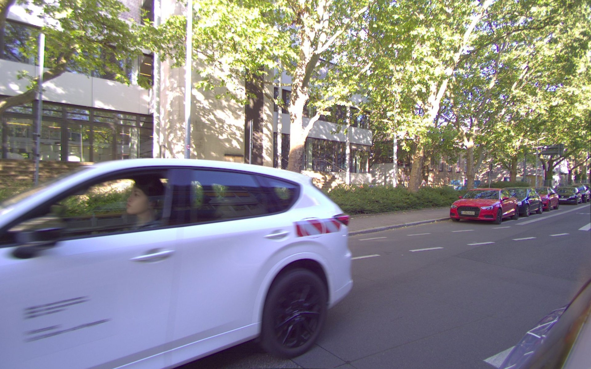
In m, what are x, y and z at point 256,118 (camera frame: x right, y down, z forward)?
(-2.16, -3.77, 19.08)

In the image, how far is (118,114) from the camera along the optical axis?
22.7 m

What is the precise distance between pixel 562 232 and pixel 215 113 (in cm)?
1583

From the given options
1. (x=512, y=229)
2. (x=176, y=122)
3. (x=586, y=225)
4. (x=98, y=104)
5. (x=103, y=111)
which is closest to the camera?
(x=512, y=229)

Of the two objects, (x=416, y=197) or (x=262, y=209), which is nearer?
(x=262, y=209)

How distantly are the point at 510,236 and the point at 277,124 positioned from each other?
50.7 ft

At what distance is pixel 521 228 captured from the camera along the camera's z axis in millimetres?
10524

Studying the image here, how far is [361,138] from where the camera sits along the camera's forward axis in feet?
110

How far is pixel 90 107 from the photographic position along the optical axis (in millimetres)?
17765

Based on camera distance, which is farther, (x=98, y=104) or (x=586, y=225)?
(x=98, y=104)

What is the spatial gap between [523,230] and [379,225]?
4620 mm

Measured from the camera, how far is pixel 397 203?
1488cm

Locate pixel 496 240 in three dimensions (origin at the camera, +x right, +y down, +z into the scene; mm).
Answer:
(5483, 1542, 8173)

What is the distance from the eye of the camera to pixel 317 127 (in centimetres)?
2916

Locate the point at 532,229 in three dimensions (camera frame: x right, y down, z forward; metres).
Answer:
(7.93, 1.55, 10.08)

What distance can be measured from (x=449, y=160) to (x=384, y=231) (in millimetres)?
43125

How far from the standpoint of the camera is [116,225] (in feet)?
10.8

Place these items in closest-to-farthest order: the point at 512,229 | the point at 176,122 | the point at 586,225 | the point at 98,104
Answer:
the point at 512,229, the point at 586,225, the point at 176,122, the point at 98,104

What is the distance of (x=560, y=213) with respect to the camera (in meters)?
15.7

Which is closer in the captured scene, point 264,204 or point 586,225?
point 264,204

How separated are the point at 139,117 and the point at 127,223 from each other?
913 inches

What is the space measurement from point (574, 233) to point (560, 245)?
285 cm

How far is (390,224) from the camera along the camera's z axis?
11.0 m
